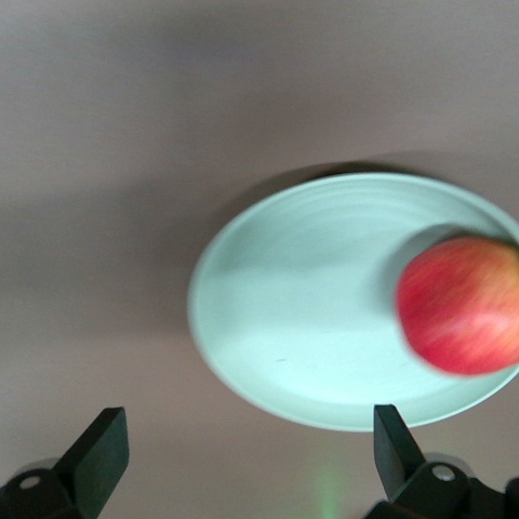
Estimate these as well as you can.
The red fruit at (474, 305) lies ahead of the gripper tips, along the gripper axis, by 1.1 in.
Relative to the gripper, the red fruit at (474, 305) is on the right.
